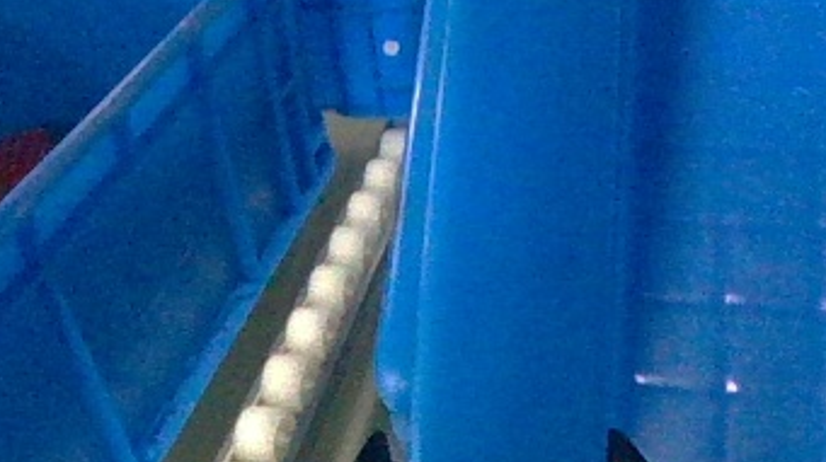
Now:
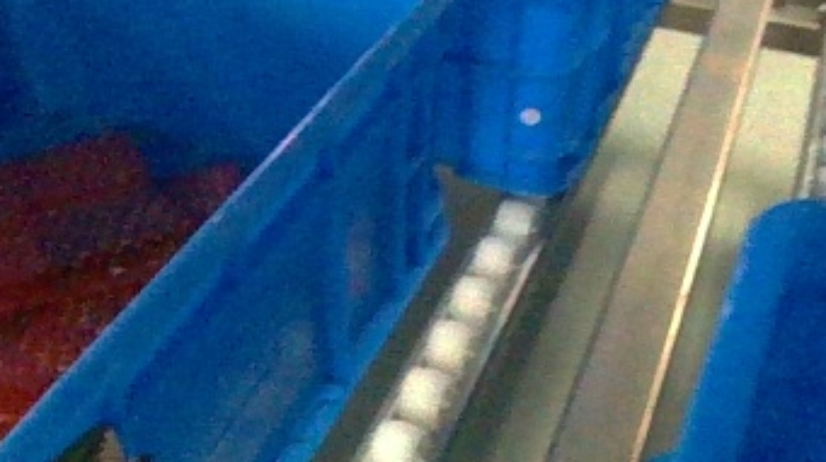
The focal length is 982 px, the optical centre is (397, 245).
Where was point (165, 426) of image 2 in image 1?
[86, 278]
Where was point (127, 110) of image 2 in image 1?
[41, 109]
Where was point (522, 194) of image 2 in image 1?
[399, 120]
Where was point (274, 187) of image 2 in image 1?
[150, 80]
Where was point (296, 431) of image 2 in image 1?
[217, 322]
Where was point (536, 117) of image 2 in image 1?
[395, 47]
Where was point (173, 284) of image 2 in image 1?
[71, 148]
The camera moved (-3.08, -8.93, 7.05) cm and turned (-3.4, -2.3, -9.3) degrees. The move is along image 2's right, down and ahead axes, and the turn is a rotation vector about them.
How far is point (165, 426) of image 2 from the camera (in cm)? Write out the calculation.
Match in image 1: (86, 278)
Lens distortion: small
Corrected for the turn = (86, 278) rotated by (3.4, 2.3, 9.3) degrees = (132, 173)
Disparity in y = 173 − 426 = -253 px
Pixels from centre = 173 − 245 = -72 px
Depth = (focal length × move down − pixels from centre × move ahead) ÷ disparity = (982 × (-8.93) − (-72) × 7.05) ÷ (-253) = (-8769.26 − (-507.6)) ÷ (-253) = -8261.66 ÷ (-253) = 32.7 cm
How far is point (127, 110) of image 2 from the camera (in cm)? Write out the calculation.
Match in image 1: (41, 109)
Lens distortion: small
Corrected for the turn = (41, 109) rotated by (3.4, 2.3, 9.3) degrees = (112, -1)
Disparity in y = -1 − 110 = -111 px
Pixels from centre = -1 − 245 = -246 px
Depth = (focal length × move down − pixels from centre × move ahead) ÷ disparity = (982 × (-8.93) − (-246) × 7.05) ÷ (-111) = (-8769.26 − (-1734.3)) ÷ (-111) = -7034.96 ÷ (-111) = 63.4 cm
